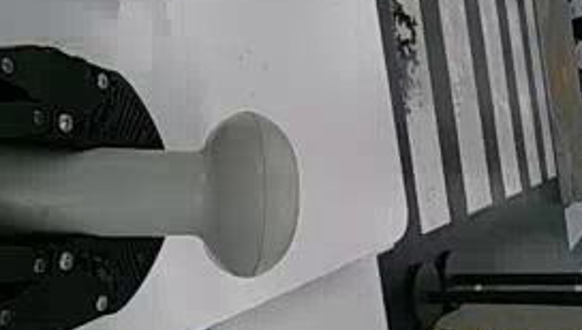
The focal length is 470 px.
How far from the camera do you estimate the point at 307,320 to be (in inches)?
17.50

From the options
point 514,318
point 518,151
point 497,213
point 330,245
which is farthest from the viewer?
point 518,151

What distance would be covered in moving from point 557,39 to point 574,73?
2.933 ft

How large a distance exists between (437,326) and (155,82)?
7.599 feet

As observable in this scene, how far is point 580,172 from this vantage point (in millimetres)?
5724

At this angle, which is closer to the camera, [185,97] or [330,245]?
[185,97]

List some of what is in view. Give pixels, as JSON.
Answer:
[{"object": "scanner", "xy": [251, 196]}]

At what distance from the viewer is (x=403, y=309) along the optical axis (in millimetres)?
2084

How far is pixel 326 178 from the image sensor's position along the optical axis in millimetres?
427

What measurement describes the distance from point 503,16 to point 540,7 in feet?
6.401

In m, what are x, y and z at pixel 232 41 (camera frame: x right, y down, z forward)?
(-0.044, -0.092, 0.356)

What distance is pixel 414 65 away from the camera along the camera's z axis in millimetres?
2537

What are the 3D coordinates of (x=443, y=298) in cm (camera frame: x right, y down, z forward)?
(72.0, 63.1, 213.7)

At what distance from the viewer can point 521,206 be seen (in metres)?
3.989

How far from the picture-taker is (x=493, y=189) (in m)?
3.403

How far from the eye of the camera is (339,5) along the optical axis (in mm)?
484

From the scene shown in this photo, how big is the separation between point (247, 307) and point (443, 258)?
7.823ft

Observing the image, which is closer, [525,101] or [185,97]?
[185,97]
